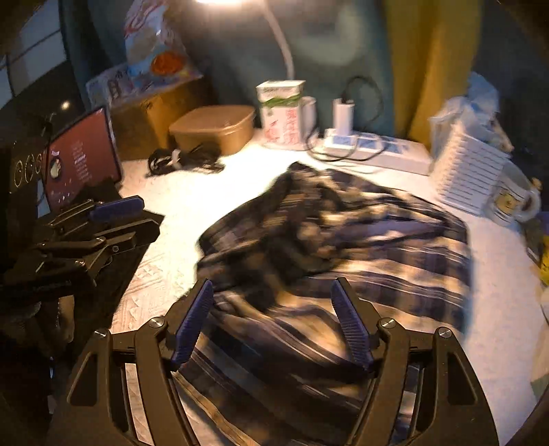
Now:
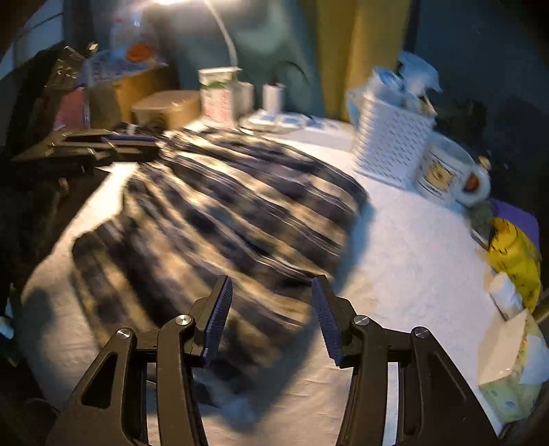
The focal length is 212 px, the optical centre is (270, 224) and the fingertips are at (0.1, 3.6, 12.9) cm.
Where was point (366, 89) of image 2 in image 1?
[456, 121]
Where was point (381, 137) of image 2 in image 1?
[464, 169]
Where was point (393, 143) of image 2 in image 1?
[474, 174]
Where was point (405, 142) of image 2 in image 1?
[484, 174]
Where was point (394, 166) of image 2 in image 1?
[473, 195]
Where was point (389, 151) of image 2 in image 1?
[470, 182]
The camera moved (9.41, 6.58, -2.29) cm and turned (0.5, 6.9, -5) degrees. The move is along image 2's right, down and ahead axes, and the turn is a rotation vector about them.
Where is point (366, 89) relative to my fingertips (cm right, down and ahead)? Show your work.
Same point in image 1: (456, 121)
Lens distortion: noticeable, but triangulation still works here
Without the rotation = (456, 121) rotated by (-0.5, -6.9, 5) degrees = (422, 146)
Disparity in y = 146 − 89 = 57 px
Pixels from centre = 146 − 224 = -78 px
Depth = (focal length × move down − pixels from centre × move ahead) / disparity = (212 × 6.58 − (-78) × (-2.29)) / 57 = (1394.96 − 178.62) / 57 = 1216.34 / 57 = 21.3 cm
Right of the camera ≈ 12.5 cm
Down from the camera ≈ -17.5 cm
From the fingertips = (right, down, depth) − fingertips = (12.5, -17.5, 21.3) − (0.1, 3.6, 12.9) = (12.4, -21.1, 8.4) cm
Would the fingertips close on that exact spot? no
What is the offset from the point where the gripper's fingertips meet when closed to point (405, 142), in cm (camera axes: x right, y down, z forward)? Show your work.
Same point in image 1: (484, 174)
Lens distortion: too large to triangulate
Estimated depth ≈ 22.0 cm
Right of the camera ≈ 17.5 cm
Down from the camera ≈ -10.6 cm
From the fingertips = (right, down, depth) − fingertips = (17.5, -10.6, 22.0) − (0.1, 3.6, 12.9) = (17.4, -14.2, 9.1) cm
Would the fingertips close on that exact spot? no
